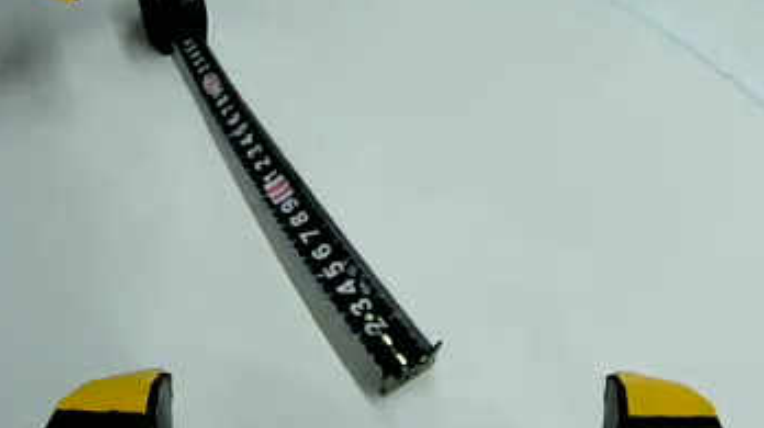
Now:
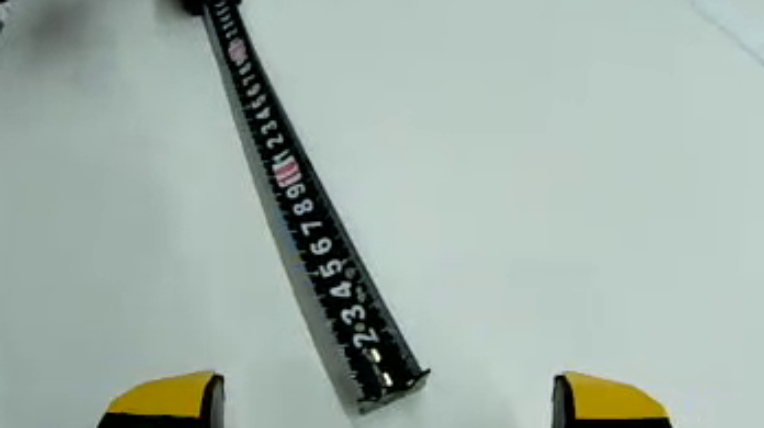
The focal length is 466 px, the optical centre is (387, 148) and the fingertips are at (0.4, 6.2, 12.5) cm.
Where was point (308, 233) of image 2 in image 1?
[307, 241]
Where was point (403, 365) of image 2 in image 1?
[414, 344]
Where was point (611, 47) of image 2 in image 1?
[557, 54]
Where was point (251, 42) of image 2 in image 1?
[225, 76]
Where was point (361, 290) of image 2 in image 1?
[365, 285]
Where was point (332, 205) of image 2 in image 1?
[328, 214]
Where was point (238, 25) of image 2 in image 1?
[209, 60]
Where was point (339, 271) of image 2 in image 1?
[342, 270]
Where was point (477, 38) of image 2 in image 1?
[433, 56]
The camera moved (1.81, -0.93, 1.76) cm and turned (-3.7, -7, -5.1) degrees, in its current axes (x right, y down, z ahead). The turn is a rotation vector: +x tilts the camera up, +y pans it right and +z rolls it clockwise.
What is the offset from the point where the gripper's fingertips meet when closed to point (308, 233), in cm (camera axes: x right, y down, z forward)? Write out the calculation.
In image 1: (307, 241)
Lens distortion: small
Corrected for the turn = (307, 241) rotated by (3.7, 7, 5.1) degrees = (359, 204)
Parallax in x = 359 - 308 = 51 px
Pixels from centre = 359 - 387 = -28 px
Depth = (focal length · move right - pixels from centre · move ahead) / parallax = (466 · 1.81 - (-28) · 1.76) / 51 = (843.46 - (-49.28)) / 51 = 892.74 / 51 = 17.5 cm
Right of the camera = (x - centre x) · depth / focal length = (308 - 387) · 17.5 / 466 = -3.0 cm
Down from the camera = (y - centre y) · depth / focal length = (233 - 148) · 17.5 / 466 = 3.2 cm
Offset = (right, down, depth) - fingertips = (-3.0, 3.2, 17.5) - (0.4, 6.2, 12.5) = (-3.4, -3.0, 5.0) cm
Between the fingers? no
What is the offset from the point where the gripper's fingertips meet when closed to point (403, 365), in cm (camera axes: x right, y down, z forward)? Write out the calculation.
In image 1: (414, 344)
Lens distortion: significant, but it mostly cancels in the depth
Corrected for the turn = (414, 344) rotated by (3.7, 7, 5.1) degrees = (454, 316)
Parallax in x = 454 - 403 = 51 px
Pixels from centre = 454 - 387 = 67 px
Depth = (focal length · move right - pixels from centre · move ahead) / parallax = (466 · 1.81 - 67 · 1.76) / 51 = (843.46 - 117.92) / 51 = 725.54 / 51 = 14.2 cm
Right of the camera ≈ 0.5 cm
Down from the camera ≈ 7.2 cm
Offset = (right, down, depth) - fingertips = (0.5, 7.2, 14.2) - (0.4, 6.2, 12.5) = (0.1, 1.0, 1.7) cm
Between the fingers? no
